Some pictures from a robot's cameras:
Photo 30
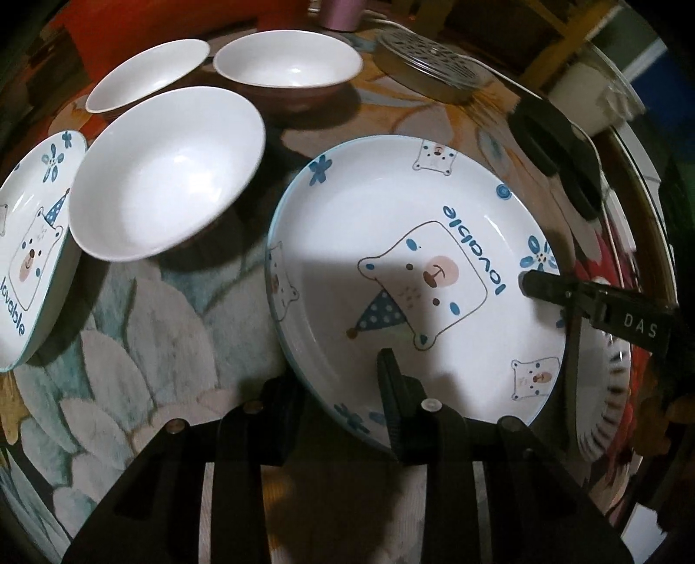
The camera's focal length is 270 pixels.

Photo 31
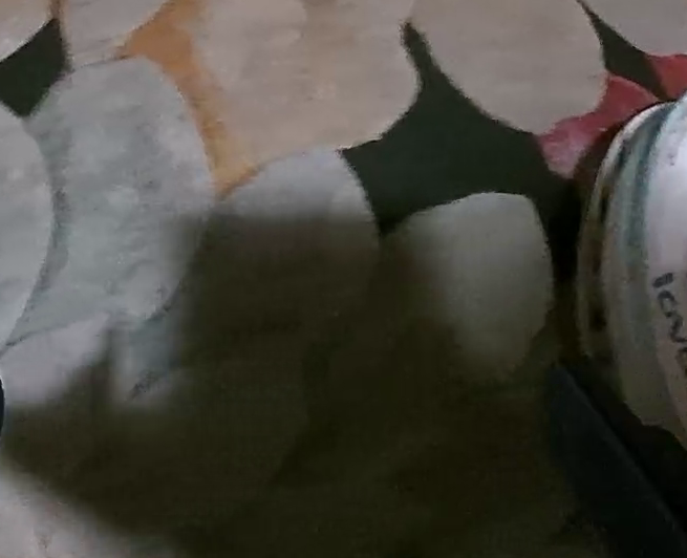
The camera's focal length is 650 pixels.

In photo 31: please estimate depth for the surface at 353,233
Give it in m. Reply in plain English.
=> The surface at 353,233 appears at a camera distance of 0.226 metres.
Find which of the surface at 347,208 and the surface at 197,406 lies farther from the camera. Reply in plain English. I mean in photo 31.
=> Depth comparison of the surface at 347,208 and the surface at 197,406: the farther is the surface at 347,208.
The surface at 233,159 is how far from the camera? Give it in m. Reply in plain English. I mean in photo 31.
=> The distance from the camera to the surface at 233,159 is 0.219 metres.
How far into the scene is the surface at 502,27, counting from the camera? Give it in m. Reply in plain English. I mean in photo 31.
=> Relative to the camera, the surface at 502,27 sits at a depth of 0.276 metres.
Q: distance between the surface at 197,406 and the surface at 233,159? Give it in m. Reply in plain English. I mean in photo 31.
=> A straight line from the surface at 197,406 to the surface at 233,159 would be 0.085 metres long.
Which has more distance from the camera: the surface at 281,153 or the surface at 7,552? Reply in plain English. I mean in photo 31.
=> Looking at the surface at 7,552 and the surface at 281,153, the one further back is the surface at 281,153.
